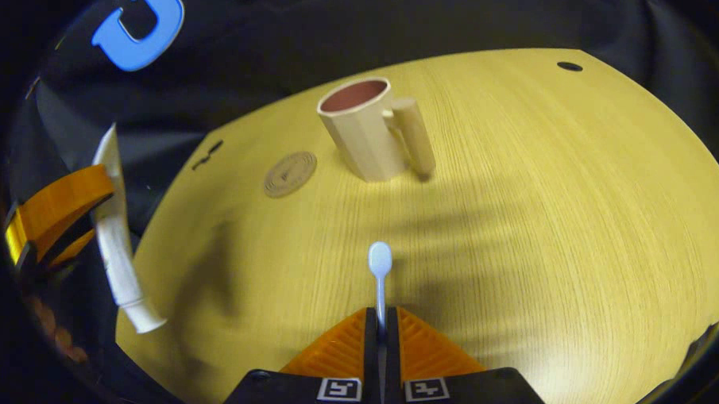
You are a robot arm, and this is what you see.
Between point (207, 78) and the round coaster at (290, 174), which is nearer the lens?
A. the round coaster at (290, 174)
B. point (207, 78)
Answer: A.
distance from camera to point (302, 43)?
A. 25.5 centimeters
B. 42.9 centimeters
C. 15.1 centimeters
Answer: B.
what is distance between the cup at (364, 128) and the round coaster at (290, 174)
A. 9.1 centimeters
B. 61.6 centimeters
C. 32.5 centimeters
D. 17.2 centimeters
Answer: D.
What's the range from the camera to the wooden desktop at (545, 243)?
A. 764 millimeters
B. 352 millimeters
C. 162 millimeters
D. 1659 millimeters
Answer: C.
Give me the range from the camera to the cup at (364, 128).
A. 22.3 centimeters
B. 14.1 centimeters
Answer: A.
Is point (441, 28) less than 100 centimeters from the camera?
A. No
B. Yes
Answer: B.
